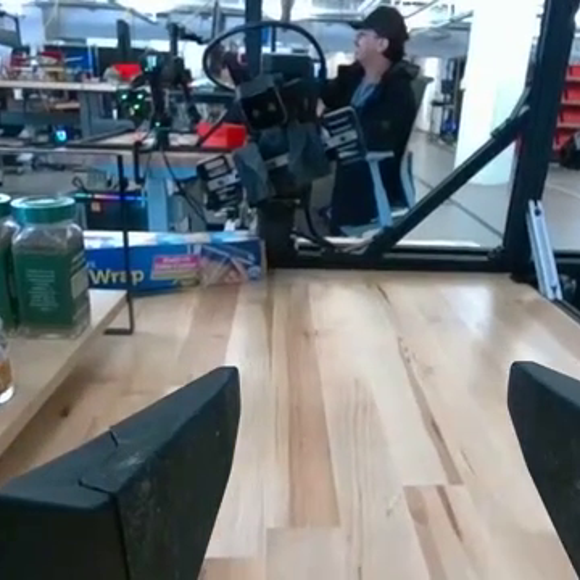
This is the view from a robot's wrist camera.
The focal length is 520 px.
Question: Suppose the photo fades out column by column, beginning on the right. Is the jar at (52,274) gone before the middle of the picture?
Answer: no

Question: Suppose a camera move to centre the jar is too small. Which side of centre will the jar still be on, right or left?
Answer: left

